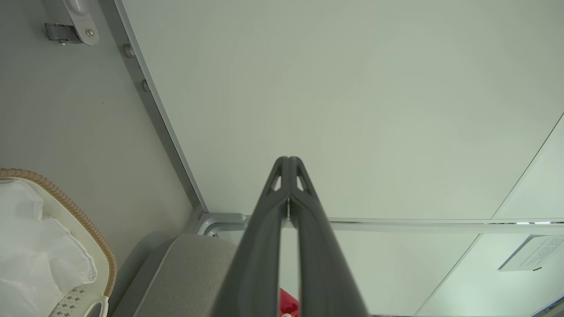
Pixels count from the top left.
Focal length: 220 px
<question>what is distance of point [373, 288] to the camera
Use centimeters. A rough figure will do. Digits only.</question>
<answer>119</answer>
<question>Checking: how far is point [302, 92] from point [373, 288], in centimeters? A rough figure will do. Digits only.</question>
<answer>120</answer>
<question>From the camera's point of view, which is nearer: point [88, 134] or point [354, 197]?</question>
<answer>point [88, 134]</answer>
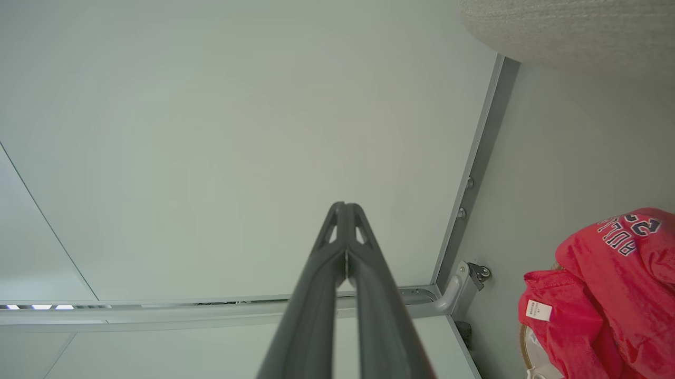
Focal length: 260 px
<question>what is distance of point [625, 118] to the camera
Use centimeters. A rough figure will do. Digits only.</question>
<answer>39</answer>
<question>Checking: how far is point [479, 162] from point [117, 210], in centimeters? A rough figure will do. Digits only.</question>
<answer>103</answer>
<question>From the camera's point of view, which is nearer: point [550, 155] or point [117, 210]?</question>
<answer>point [550, 155]</answer>
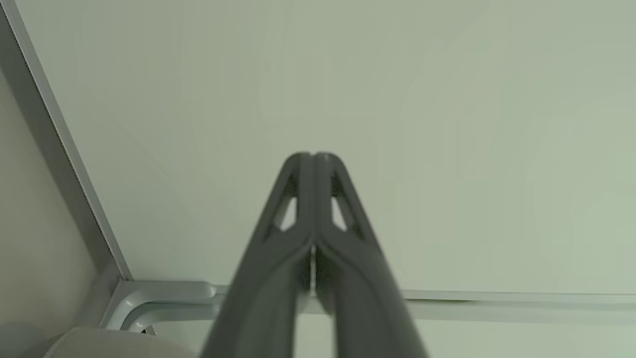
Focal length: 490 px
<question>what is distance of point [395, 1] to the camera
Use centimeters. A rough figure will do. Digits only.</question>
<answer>55</answer>
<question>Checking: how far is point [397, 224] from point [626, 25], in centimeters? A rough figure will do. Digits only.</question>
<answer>41</answer>
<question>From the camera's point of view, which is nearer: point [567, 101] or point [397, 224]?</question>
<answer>point [567, 101]</answer>
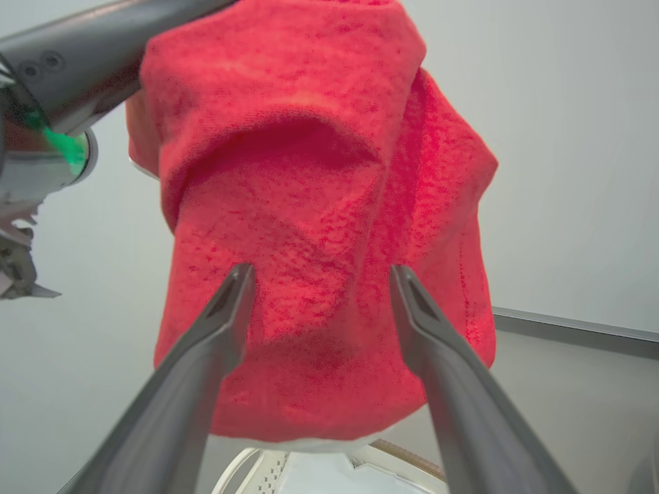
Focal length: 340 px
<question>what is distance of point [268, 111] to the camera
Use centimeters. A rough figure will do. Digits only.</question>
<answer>10</answer>
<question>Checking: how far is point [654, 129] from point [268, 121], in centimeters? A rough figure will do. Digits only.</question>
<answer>58</answer>
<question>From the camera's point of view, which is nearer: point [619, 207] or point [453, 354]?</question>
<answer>point [453, 354]</answer>
